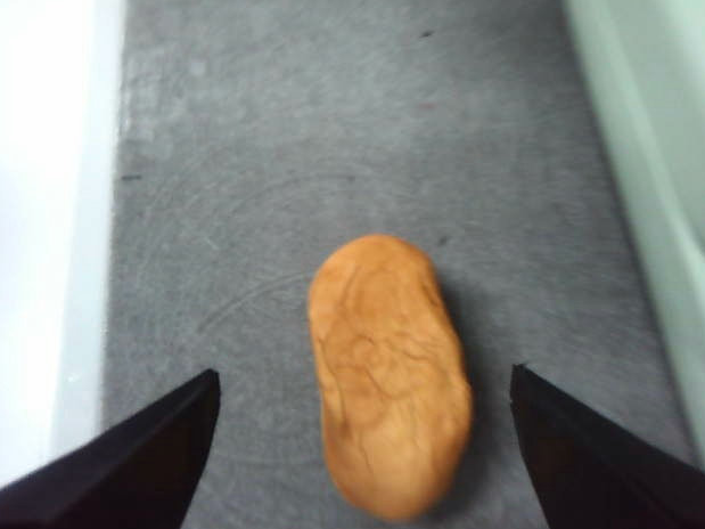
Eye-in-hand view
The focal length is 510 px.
> I'm trying to figure out if pixel (112, 66) or pixel (147, 383) is closer to the camera. Which?
pixel (147, 383)
> I'm trying to figure out if pixel (8, 149) or pixel (216, 490) is closer to the camera. Which?
pixel (216, 490)
> I'm trying to figure out if pixel (44, 51) or pixel (615, 103) is closer to the camera. Which?
pixel (615, 103)
